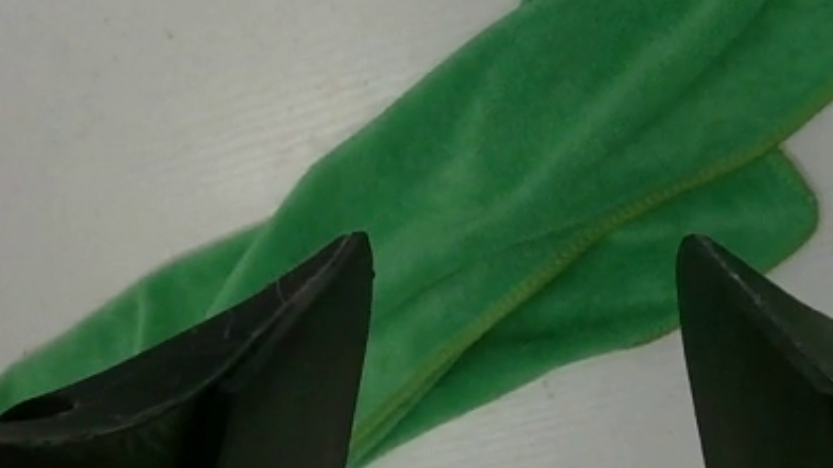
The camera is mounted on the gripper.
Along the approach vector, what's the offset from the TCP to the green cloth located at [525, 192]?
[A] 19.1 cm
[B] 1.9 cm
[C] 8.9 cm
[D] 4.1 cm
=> C
